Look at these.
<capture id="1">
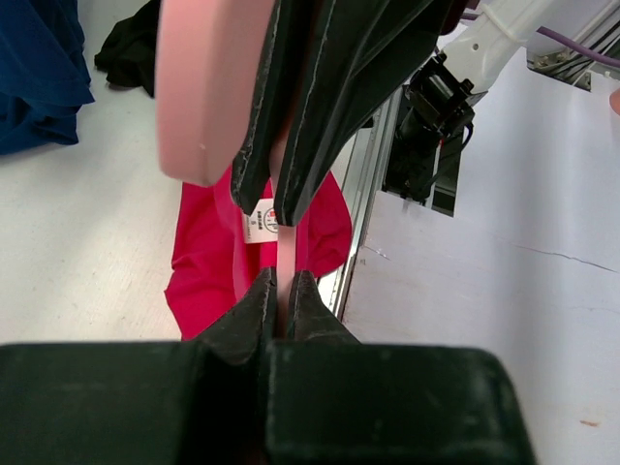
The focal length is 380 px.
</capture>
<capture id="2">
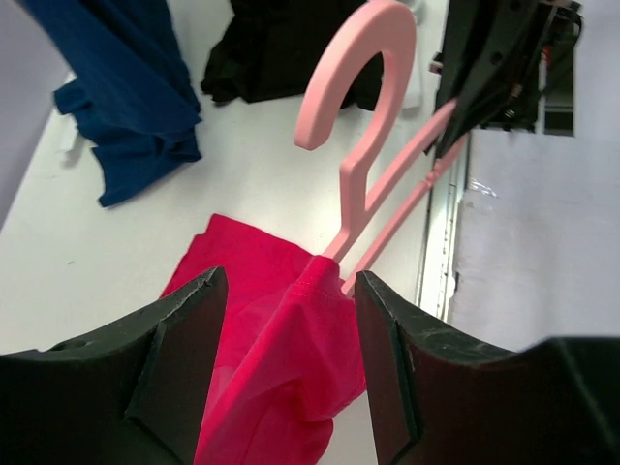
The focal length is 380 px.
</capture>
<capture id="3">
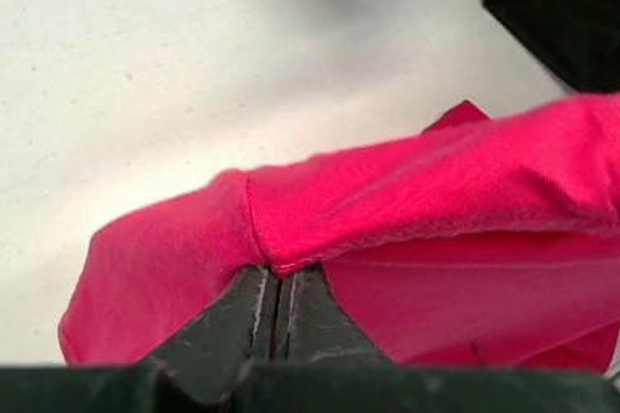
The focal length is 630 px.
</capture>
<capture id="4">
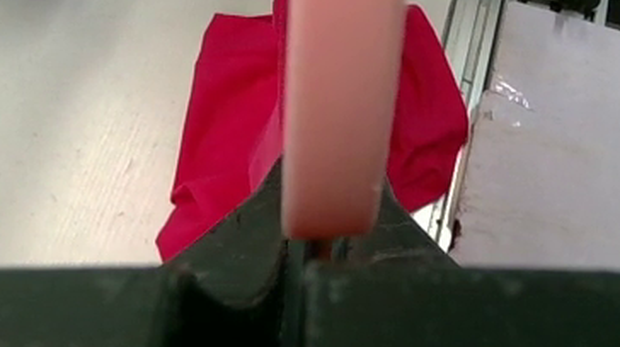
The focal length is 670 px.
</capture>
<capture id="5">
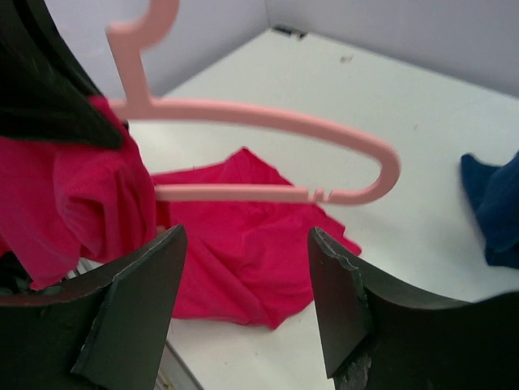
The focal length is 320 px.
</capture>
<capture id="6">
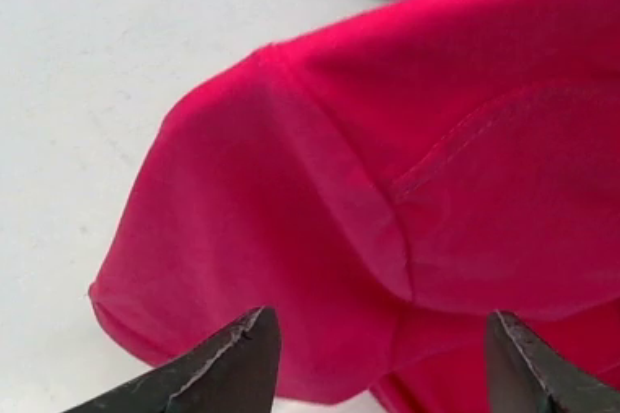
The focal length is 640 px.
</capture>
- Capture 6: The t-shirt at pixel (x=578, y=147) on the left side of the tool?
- no
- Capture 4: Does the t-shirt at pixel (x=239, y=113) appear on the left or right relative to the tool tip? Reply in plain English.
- With respect to the fingers, the t-shirt at pixel (x=239, y=113) is located on the left.
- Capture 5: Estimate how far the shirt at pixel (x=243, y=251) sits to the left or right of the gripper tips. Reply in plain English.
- The horizontal offset in the image from the tool tip to the shirt at pixel (x=243, y=251) is 0.6 inches left.
